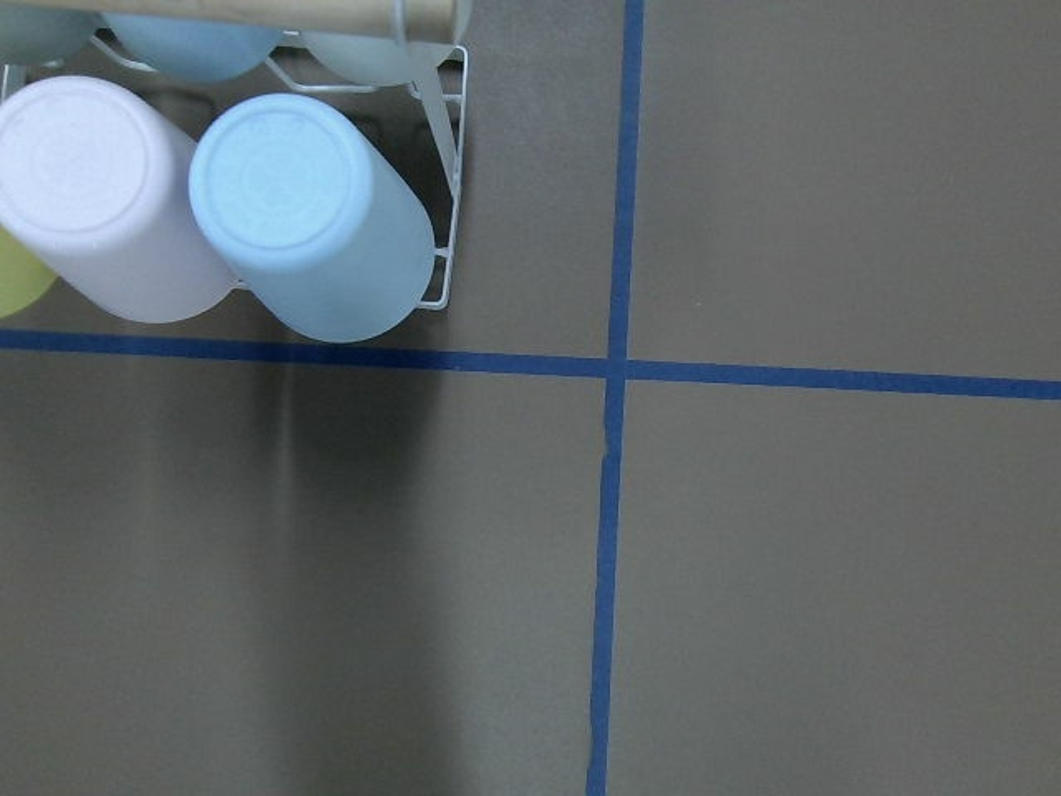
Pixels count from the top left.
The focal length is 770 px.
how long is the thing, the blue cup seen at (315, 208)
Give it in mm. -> about 96 mm
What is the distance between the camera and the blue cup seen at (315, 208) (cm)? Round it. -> about 23 cm
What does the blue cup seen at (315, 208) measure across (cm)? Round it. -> about 6 cm
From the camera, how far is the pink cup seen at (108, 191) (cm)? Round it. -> about 23 cm
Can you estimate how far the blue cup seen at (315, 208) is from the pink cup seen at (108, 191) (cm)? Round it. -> about 6 cm
